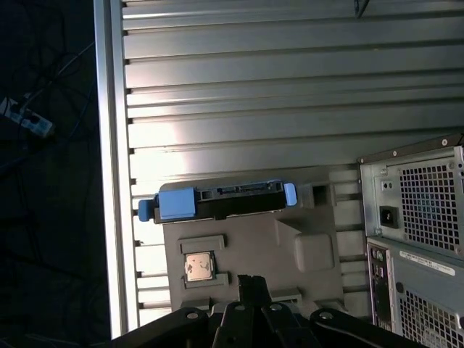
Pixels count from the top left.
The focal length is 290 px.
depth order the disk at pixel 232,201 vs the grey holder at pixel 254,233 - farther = grey holder
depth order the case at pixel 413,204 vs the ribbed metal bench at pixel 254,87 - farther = ribbed metal bench
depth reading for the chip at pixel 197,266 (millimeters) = 352
